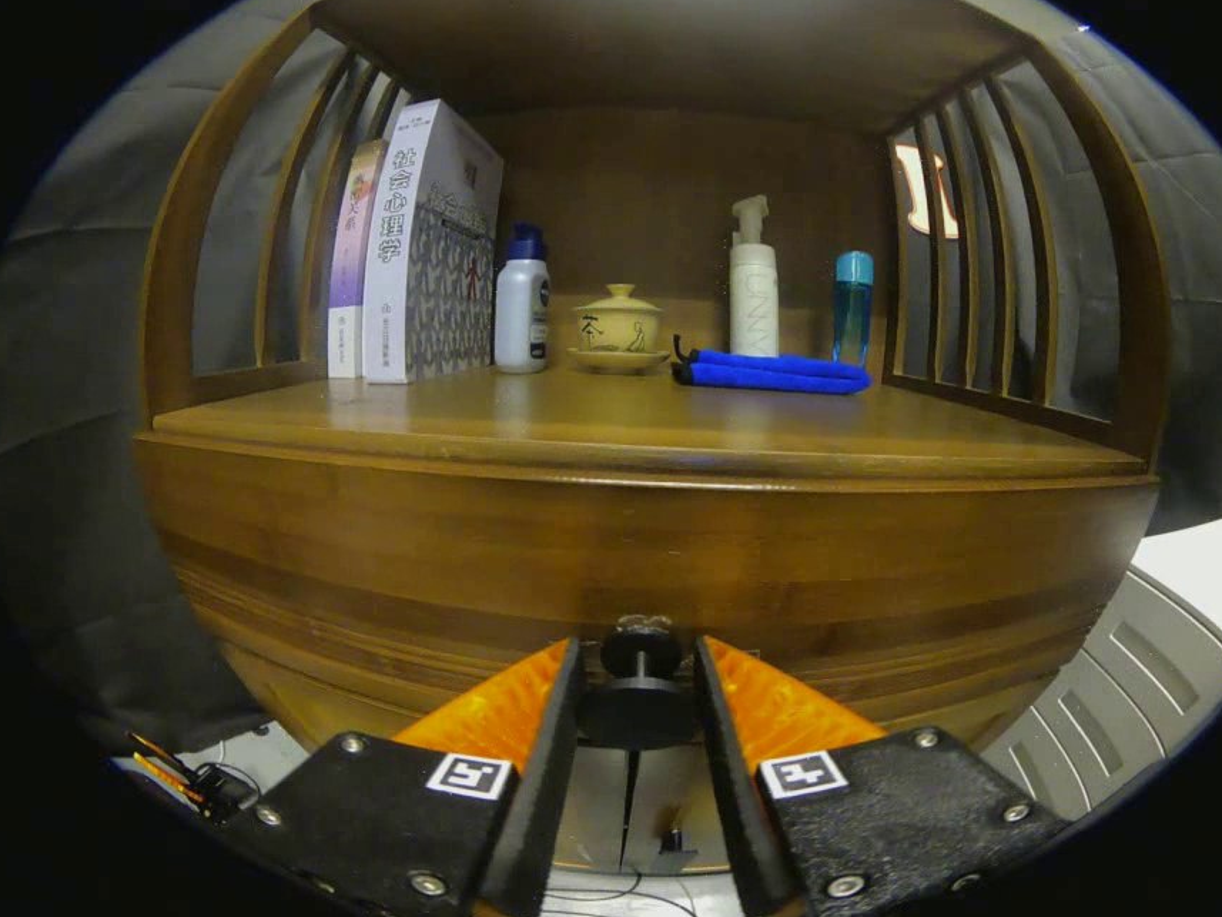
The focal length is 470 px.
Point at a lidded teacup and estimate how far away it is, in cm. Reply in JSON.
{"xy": [618, 325], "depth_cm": 35.5}
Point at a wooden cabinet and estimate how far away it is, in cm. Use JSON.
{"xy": [638, 546], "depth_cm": 15.0}
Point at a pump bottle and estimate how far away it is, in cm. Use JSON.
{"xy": [753, 283], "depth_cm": 37.9}
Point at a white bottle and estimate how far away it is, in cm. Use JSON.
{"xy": [522, 301], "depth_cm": 33.6}
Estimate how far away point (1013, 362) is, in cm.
26.3
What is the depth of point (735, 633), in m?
0.158
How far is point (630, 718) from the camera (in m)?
0.114
